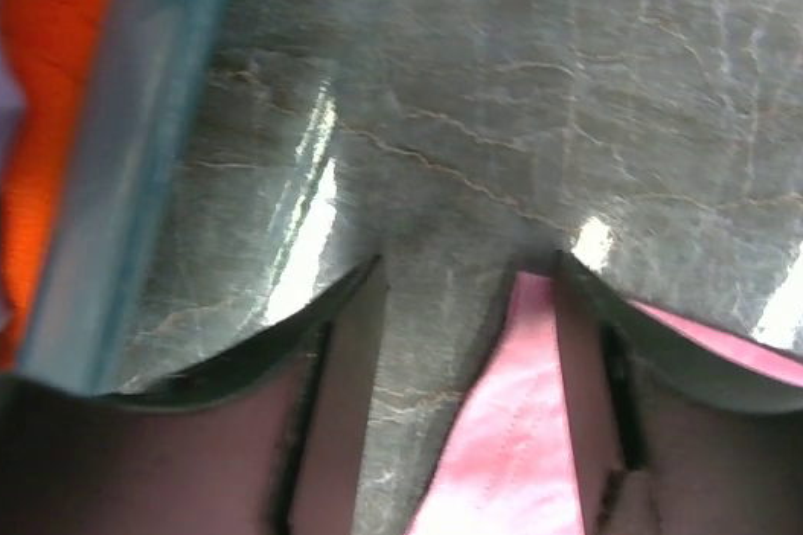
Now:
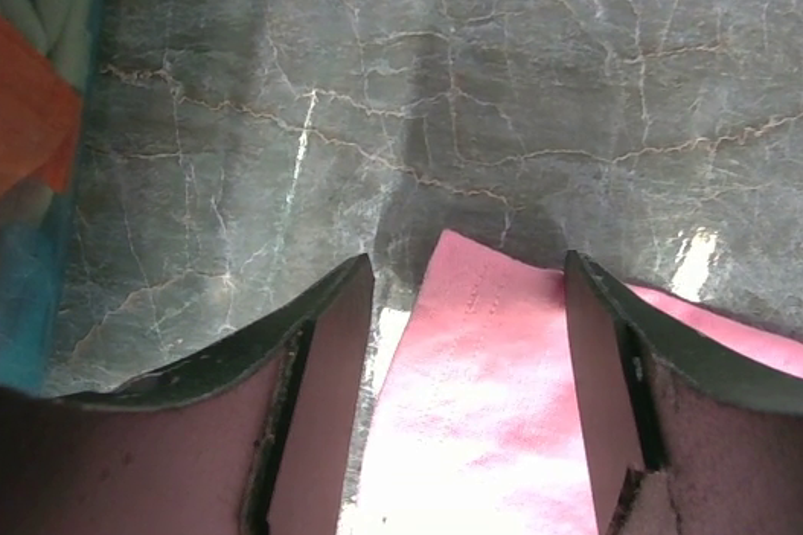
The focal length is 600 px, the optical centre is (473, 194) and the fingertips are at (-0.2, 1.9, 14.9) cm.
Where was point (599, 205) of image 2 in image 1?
[693, 249]
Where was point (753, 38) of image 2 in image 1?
out of view
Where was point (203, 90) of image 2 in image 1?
[293, 99]
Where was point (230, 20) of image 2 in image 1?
[338, 26]
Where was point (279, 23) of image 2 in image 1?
[394, 36]
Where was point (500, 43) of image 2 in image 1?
[625, 85]
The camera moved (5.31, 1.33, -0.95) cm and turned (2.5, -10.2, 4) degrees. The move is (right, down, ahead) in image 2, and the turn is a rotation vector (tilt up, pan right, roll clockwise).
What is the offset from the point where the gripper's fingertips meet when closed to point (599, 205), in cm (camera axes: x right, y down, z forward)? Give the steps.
Match in image 1: (693, 249)
Lens distortion: small
Without the rotation = (693, 249) rotated by (-2.5, 10.2, -4) degrees = (830, 261)
Shift in x = 830 - 599 = 231 px
Pixels from centre = 830 - 473 = 357 px
Depth = (focal length · move right - pixels from centre · move ahead) / shift = (600 · 5.31 - 357 · (-0.95)) / 231 = (3186 - (-339.15)) / 231 = 3525.15 / 231 = 15.3 cm
Right of the camera = (x - centre x) · depth / focal length = (599 - 473) · 15.3 / 600 = 3.2 cm
Down from the camera = (y - centre y) · depth / focal length = (205 - 194) · 15.3 / 600 = 0.3 cm
Offset = (right, down, depth) - fingertips = (3.2, 0.3, 15.3) - (-0.2, 1.9, 14.9) = (3.4, -1.6, 0.4) cm
Would closing now pinch that exact spot? maybe
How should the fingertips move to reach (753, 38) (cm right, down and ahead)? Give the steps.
Match in image 1: out of view, so can't triangulate
Depth by eye ≈ 13.8 cm
Right of the camera = (x - centre x) · depth / focal length = (753 - 473) · 13.8 / 600 = 6.4 cm
Down from the camera = (y - centre y) · depth / focal length = (38 - 194) · 13.8 / 600 = -3.6 cm
Offset = (right, down, depth) - fingertips = (6.4, -3.6, 13.8) - (-0.2, 1.9, 14.9) = (6.6, -5.5, -1.1) cm
Would closing now pinch that exact spot? no
